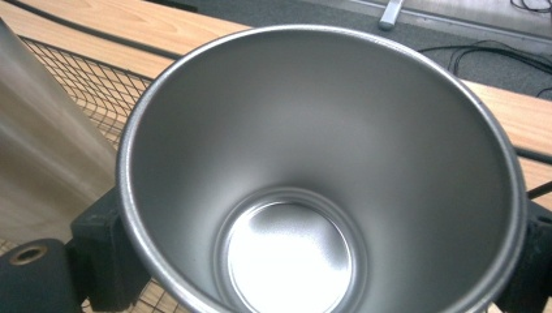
Question: Report the depth value at pixel column 14, row 106.
Answer: 13.0 centimeters, roughly.

Question: Can you tell how far pixel column 138, row 42 is from the camera?
Answer: Maybe 34.2 centimeters.

Question: closer to camera: pixel column 371, row 25 or pixel column 38, row 21?
Answer: Should be pixel column 38, row 21.

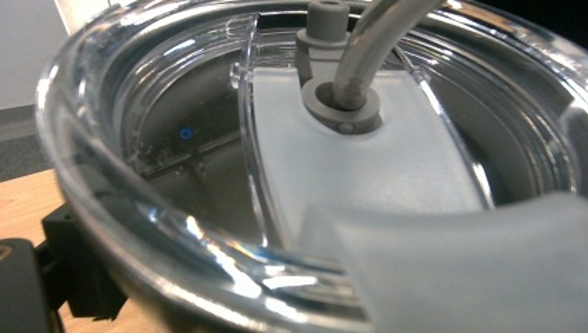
Question: Report the depth value at pixel column 43, row 200.
Answer: 35.1 centimeters, roughly.

Question: Can you tell how far pixel column 49, row 25 is from the camera?
Answer: Maybe 130.9 centimeters.

